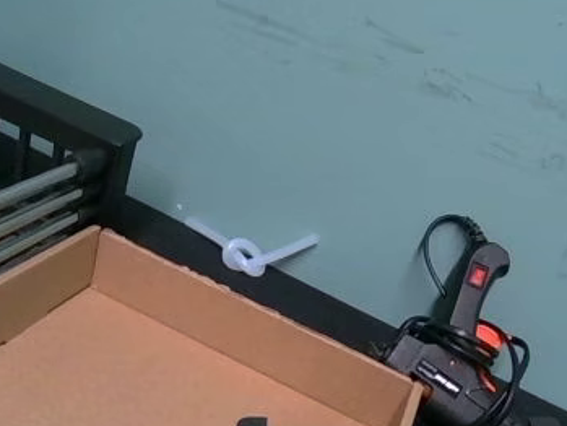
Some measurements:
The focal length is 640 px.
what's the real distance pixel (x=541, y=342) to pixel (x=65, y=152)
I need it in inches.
I get 12.2 inches.

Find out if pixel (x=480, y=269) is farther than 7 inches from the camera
Yes.

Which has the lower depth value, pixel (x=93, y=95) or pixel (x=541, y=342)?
pixel (x=541, y=342)

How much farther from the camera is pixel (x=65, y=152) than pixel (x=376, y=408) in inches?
Approximately 2.0 inches.

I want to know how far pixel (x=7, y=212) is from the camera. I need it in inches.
Close to 13.0 inches.

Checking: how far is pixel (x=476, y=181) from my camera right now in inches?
Close to 14.8 inches.

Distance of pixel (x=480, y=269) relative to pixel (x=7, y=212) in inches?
I'd say 9.8 inches.

